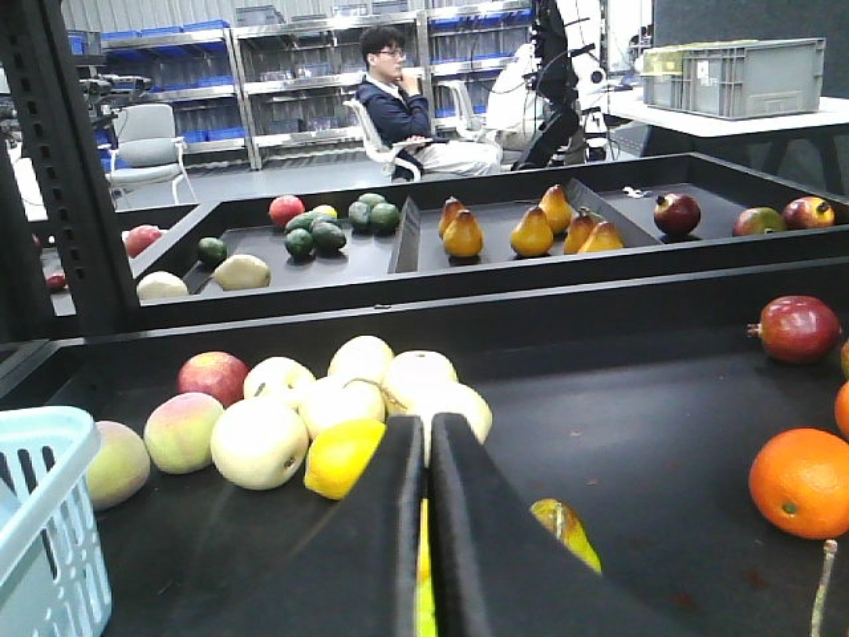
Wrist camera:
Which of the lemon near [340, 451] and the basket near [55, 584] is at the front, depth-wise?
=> Pretty sure it's the basket.
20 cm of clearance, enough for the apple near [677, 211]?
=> Yes.
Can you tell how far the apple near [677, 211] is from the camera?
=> The apple near [677, 211] sits about 1164 mm away.
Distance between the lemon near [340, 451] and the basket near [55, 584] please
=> That's roughly 227 mm.
